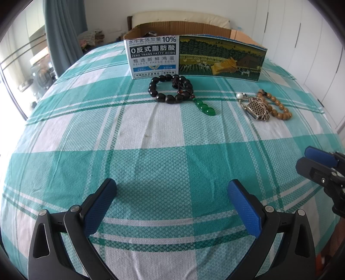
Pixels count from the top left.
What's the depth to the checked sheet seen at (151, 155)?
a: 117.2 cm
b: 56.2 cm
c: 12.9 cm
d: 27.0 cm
c
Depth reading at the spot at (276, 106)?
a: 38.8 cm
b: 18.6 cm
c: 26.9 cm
b
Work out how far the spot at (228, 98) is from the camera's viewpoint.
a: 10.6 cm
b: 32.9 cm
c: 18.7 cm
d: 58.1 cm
c
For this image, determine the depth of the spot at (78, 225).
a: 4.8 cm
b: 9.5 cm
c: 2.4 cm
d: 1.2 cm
a
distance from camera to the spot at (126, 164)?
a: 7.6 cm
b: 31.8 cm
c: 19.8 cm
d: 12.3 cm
d
